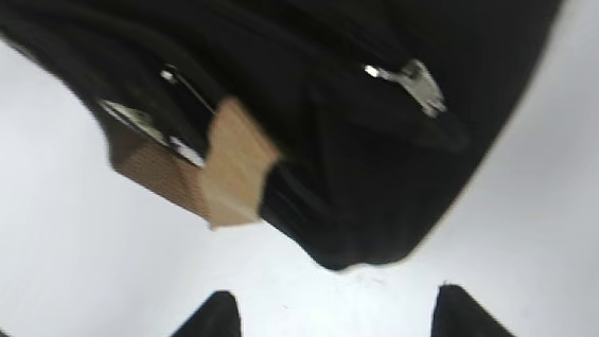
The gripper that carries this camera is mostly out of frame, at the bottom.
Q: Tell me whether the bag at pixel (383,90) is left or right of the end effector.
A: Right.
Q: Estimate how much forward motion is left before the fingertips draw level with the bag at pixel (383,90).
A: 0.204 metres.
